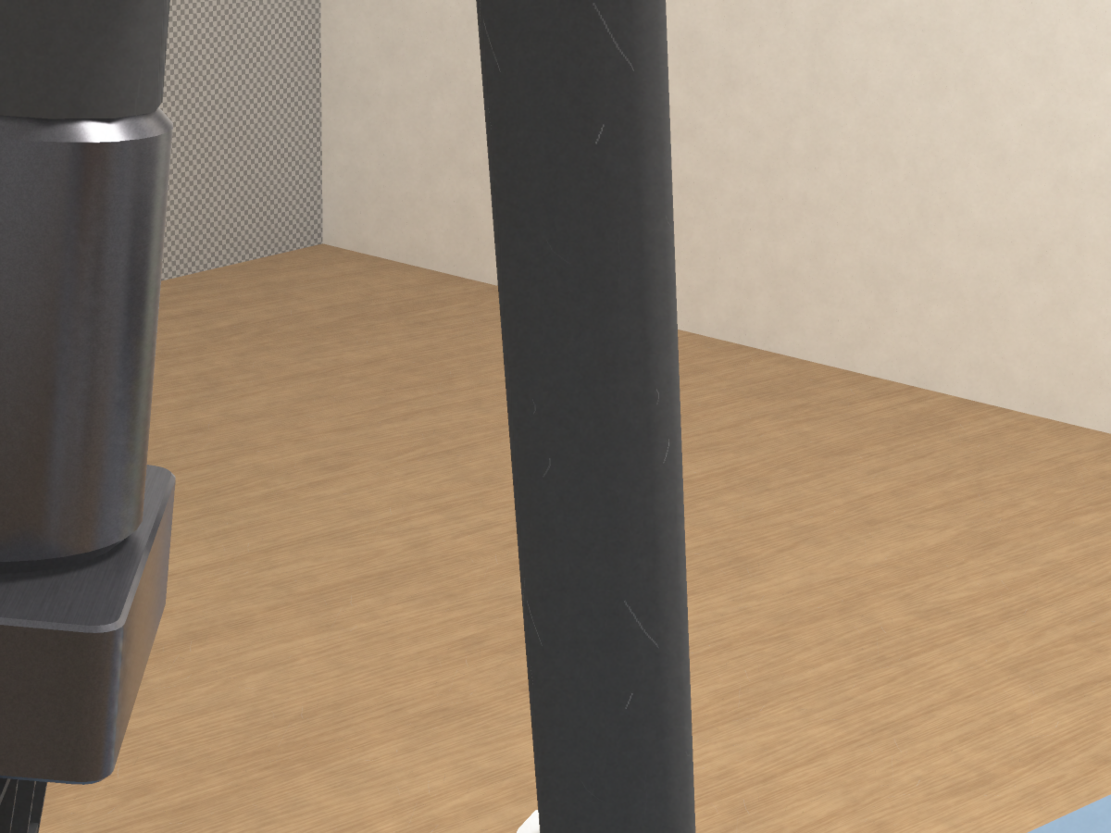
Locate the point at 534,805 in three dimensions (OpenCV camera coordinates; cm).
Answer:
(-2.4, 45.3, 271.7)

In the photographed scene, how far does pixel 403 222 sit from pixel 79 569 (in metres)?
4.79

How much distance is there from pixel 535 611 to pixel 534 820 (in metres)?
0.11

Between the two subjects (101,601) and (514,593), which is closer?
(101,601)

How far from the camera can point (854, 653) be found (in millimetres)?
3156

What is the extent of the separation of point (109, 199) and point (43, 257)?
1.3cm

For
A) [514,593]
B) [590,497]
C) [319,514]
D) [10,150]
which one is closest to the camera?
[10,150]

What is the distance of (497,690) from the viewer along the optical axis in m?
3.02

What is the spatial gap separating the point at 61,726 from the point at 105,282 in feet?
0.21

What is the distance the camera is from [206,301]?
15.776ft

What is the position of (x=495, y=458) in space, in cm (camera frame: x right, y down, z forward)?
(-10.0, 7.0, 389.8)

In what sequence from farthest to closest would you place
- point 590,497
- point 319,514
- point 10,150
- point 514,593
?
1. point 319,514
2. point 514,593
3. point 590,497
4. point 10,150

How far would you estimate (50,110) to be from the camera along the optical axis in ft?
1.10

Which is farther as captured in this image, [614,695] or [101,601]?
[614,695]

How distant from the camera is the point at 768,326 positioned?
14.868ft

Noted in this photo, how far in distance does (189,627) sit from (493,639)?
0.42 meters

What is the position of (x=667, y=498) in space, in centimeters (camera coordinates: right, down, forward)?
(3.2, 2.3, 66.2)

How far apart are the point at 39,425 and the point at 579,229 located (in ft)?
0.93

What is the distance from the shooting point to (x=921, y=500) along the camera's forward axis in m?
3.75

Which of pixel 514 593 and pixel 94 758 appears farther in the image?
pixel 514 593

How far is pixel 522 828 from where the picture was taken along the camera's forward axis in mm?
753

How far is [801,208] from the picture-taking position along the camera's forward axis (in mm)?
4420

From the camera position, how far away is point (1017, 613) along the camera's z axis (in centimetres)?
330.5
